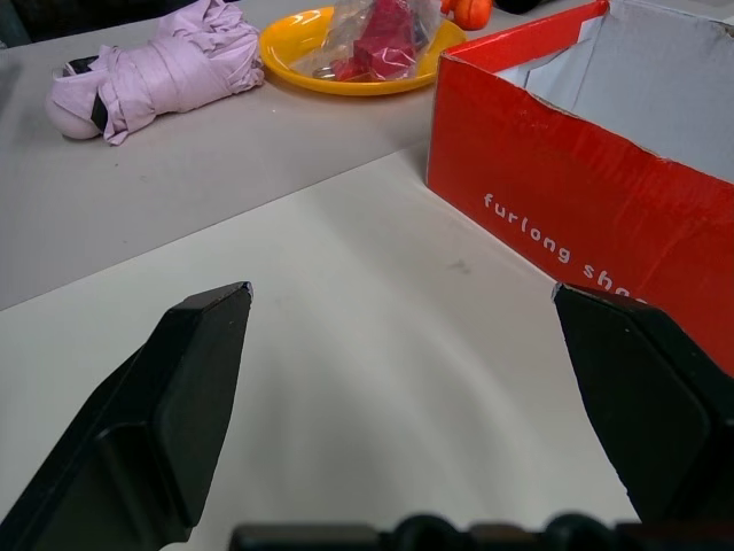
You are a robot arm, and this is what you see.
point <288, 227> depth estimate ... 10 inches
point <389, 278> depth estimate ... 9 inches
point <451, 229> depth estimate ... 10 inches
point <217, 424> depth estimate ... 3 inches
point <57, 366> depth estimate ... 8 inches
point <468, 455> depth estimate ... 7 inches
